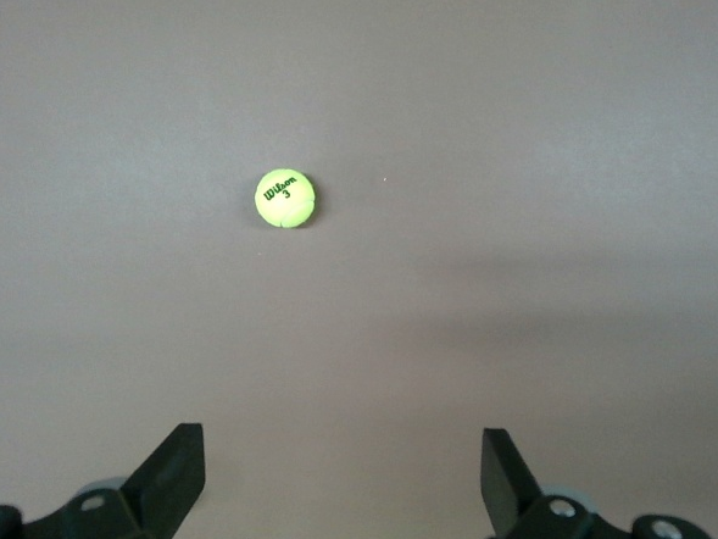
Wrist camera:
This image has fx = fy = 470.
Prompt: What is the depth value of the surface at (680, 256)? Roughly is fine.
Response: 0.61m

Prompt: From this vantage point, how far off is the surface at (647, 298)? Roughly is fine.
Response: 0.62m

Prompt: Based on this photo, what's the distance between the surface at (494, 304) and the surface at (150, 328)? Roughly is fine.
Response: 0.45m

